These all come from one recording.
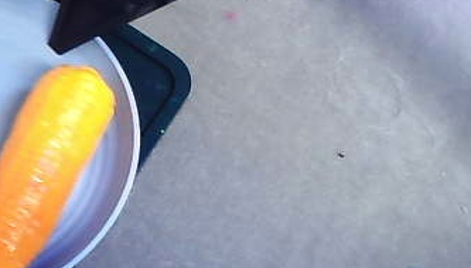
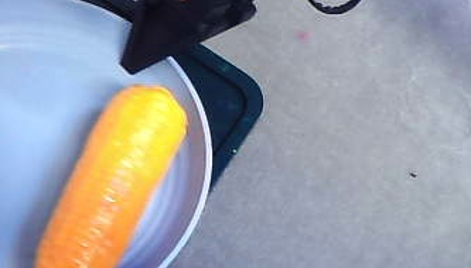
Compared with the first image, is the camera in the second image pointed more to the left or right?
left
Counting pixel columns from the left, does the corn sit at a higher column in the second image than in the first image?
yes
